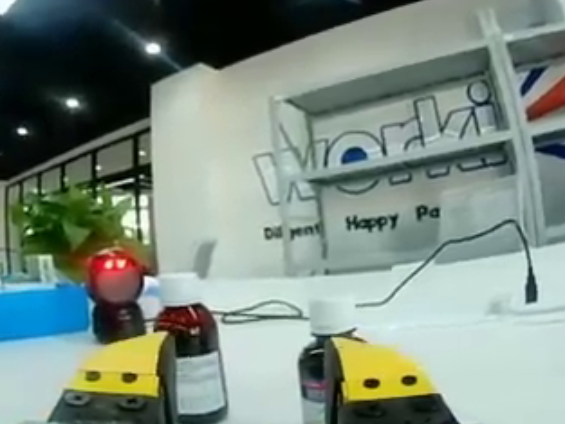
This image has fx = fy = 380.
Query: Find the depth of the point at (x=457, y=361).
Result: 0.30 metres
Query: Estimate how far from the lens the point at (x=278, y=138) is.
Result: 2.38 metres
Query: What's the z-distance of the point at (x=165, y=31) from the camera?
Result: 3.15 metres
